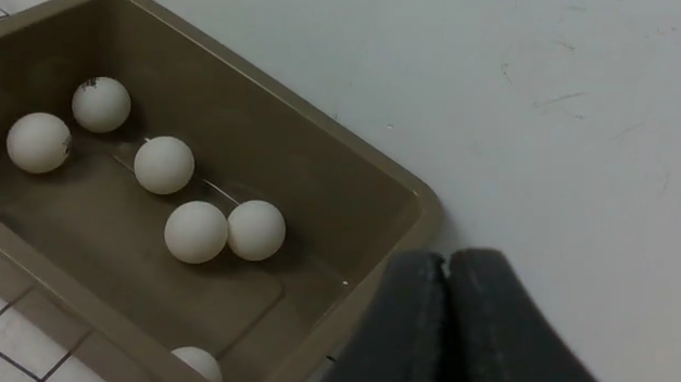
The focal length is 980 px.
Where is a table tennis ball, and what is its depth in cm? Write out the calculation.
Pixel: (39, 136)
Endpoints: (38, 113), (38, 173)
Span in pixels = 173 - 113 = 60 px
Actual span ~ 3.9 cm
Distance = focal length * actual span / span in pixels = 980 * 3.9 / 60 = 63.7 cm
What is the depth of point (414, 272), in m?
0.107
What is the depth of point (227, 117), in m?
0.683
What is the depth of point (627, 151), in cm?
57.4
